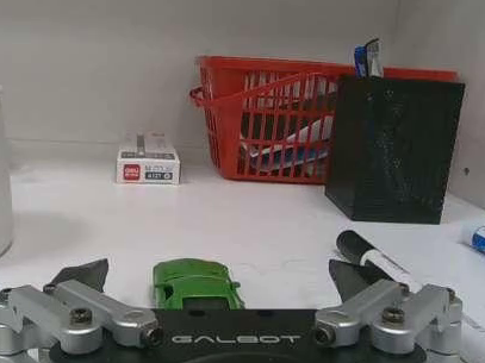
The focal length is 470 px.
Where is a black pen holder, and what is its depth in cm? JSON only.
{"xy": [393, 150], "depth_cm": 34.7}
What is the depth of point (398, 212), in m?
0.357
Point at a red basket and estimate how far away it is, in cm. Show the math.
Location: (287, 129)
Edge pixels: (266, 180), (273, 60)
Apparent size = √((273 - 266)² + (180 - 60)²) = 120 px
Real size ≈ 11.4 cm
Distance from the camera = focal length × real size / apparent size = 470 × 11.4 / 120 = 44.6 cm
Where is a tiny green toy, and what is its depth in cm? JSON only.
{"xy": [197, 283], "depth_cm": 20.3}
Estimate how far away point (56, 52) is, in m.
0.559
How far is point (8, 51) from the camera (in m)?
0.555
